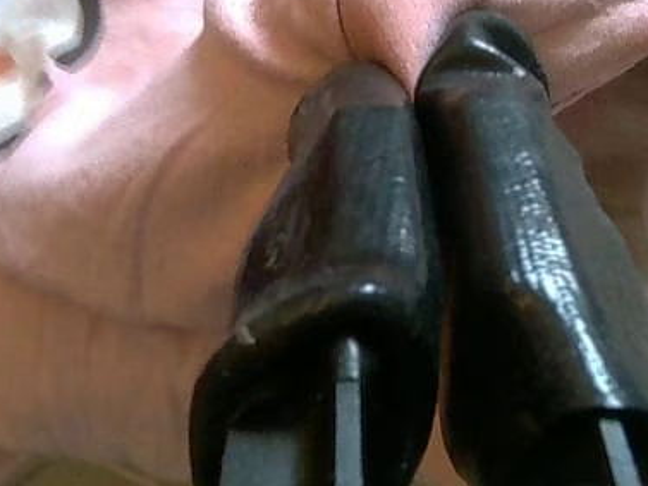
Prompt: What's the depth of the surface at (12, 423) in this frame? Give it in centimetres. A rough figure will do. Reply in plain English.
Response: The distance from the camera to the surface at (12, 423) is 26 centimetres.

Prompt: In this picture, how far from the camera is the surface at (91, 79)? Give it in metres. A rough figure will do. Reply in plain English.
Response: The depth of the surface at (91, 79) is 0.29 metres.

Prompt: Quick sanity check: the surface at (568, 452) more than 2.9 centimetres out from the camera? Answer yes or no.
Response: Yes

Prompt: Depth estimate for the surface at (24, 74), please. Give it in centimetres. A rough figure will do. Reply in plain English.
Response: The camera sees the surface at (24, 74) at a depth of 29 centimetres.

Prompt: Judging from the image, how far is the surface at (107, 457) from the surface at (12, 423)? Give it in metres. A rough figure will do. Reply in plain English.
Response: A straight line from the surface at (107, 457) to the surface at (12, 423) would be 0.04 metres long.

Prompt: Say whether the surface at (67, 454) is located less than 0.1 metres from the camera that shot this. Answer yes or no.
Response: No

